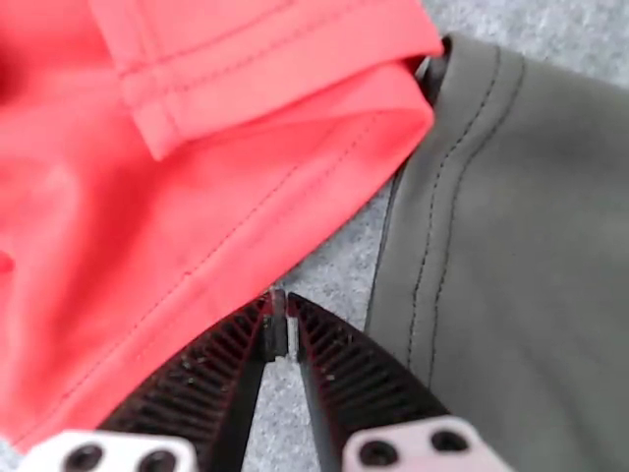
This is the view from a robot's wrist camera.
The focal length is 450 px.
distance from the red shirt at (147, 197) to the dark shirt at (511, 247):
100 millimetres
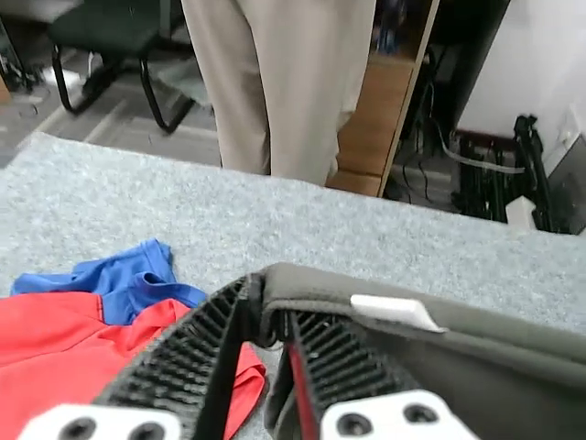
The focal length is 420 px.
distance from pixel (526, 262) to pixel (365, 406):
522 millimetres
